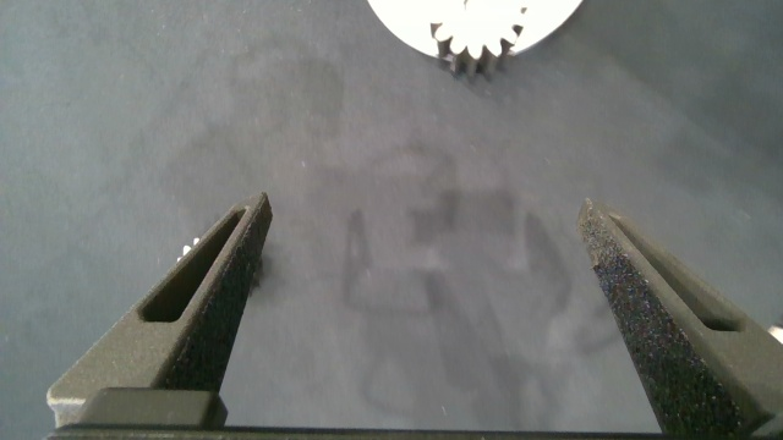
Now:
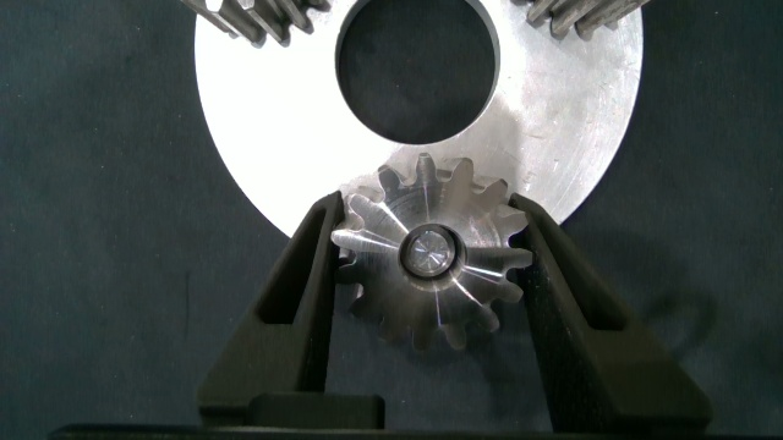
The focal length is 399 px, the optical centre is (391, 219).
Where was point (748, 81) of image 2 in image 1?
out of view
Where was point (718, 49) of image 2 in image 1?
out of view
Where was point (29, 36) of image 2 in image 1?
out of view
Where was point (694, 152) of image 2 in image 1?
out of view
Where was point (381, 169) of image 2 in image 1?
out of view
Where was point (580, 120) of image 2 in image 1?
out of view
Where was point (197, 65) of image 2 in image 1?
out of view
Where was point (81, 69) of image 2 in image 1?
out of view
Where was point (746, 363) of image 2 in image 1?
[695, 116]
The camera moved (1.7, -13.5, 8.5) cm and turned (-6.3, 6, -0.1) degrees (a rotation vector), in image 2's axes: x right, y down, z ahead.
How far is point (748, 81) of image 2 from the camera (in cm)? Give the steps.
Same point in image 1: out of view, so can't triangulate
Depth ≈ 12.9 cm
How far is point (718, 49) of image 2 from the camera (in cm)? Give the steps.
Same point in image 1: out of view, so can't triangulate
Depth ≈ 12.8 cm
